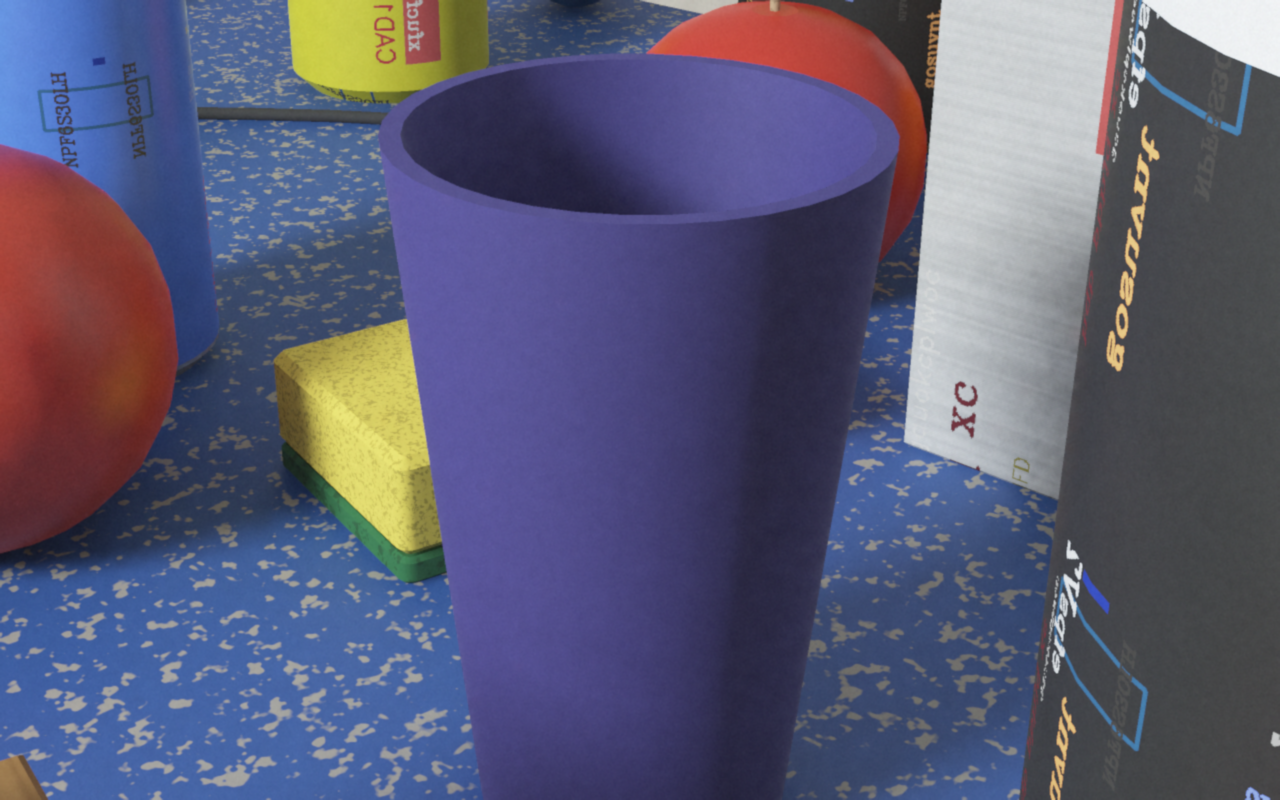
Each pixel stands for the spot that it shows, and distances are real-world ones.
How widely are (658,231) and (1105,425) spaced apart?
0.255 feet

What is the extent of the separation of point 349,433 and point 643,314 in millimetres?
141

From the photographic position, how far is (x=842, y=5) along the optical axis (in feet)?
1.791

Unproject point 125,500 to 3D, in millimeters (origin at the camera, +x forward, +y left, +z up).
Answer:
(380, 106, -21)

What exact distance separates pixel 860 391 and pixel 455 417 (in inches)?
7.67

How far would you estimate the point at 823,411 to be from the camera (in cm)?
24.9

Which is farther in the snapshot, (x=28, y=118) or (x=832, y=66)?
(x=832, y=66)

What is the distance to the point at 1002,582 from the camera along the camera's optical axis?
0.356 metres

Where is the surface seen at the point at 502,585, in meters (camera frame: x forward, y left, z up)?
(0.258, 0.019, -0.026)

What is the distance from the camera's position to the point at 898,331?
18.00 inches

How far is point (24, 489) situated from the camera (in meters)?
0.331

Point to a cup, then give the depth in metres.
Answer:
(636, 401), 0.234 metres

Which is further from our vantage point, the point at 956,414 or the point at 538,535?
the point at 956,414

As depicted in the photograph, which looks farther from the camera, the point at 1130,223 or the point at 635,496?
the point at 635,496

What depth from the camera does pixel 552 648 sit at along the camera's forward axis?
0.848 ft

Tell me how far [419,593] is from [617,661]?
10.1cm

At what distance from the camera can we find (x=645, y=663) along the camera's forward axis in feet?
0.843

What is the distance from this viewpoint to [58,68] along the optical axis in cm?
38.3
